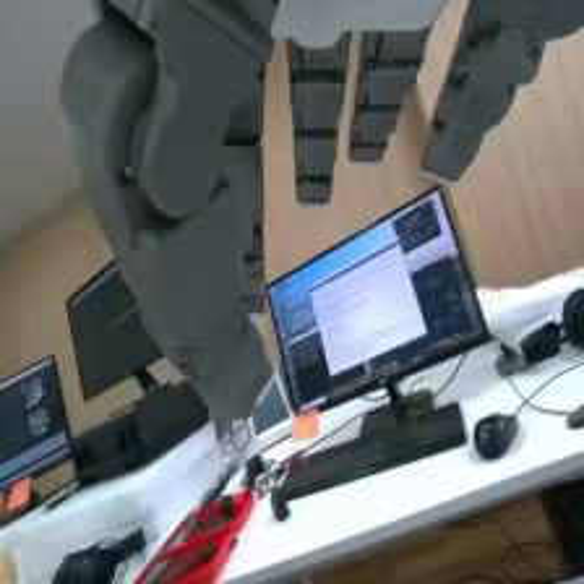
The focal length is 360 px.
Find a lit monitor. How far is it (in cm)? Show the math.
Position in the image: (358, 314)
Edge pixels: (280, 341), (463, 265)
Size in pixels = sqrt((463 - 280)^2 + (341 - 265)^2) = 198 px
Real size ≈ 52.7 cm
Distance from the camera = focal length * real size / size in pixels = 360 * 52.7 / 198 = 95.8 cm
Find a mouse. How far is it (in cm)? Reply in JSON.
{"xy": [496, 436], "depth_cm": 59.3}
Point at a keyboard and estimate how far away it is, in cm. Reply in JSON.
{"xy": [371, 457], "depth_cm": 76.7}
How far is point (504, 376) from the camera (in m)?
0.843
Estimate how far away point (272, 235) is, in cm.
284.0
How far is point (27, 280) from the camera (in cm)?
307.5
